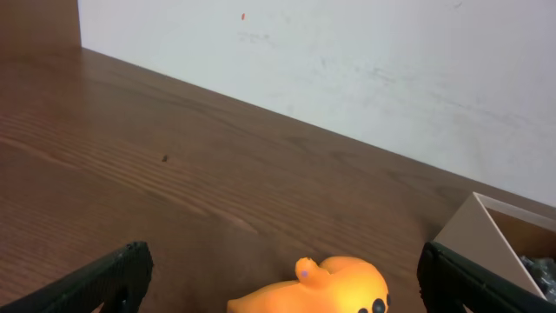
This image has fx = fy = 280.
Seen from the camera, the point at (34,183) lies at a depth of 29.6 centimetres.
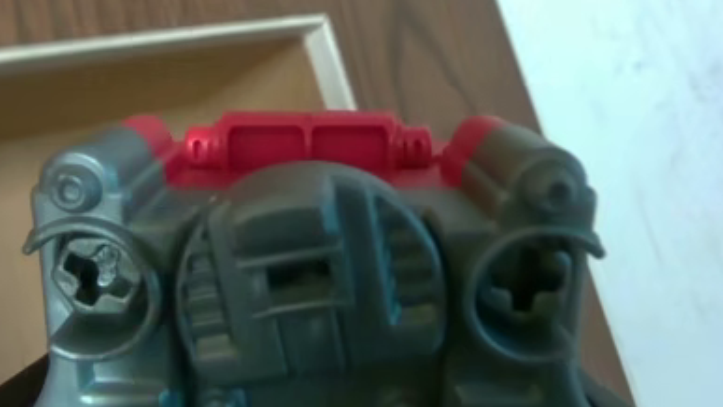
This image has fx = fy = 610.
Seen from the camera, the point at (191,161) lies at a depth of 7.4 centimetres.
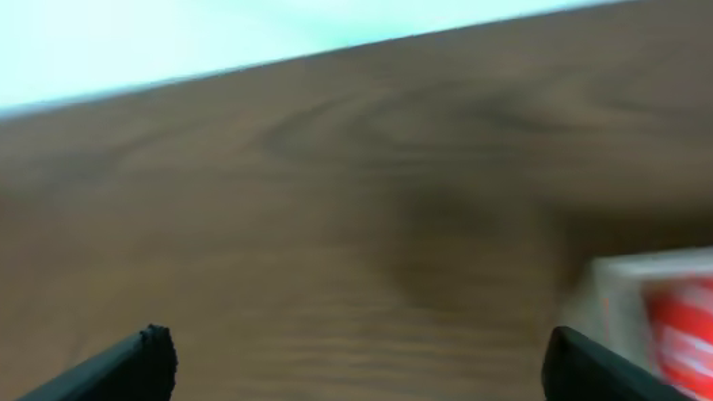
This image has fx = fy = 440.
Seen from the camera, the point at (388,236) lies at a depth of 34.3 centimetres.
